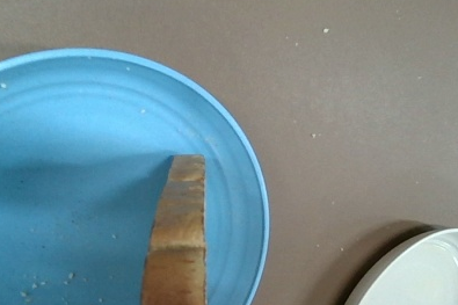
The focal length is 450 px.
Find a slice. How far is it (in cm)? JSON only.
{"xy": [174, 296], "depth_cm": 12.3}
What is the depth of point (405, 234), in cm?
37.7
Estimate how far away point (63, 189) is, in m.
0.23
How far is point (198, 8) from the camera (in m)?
0.24
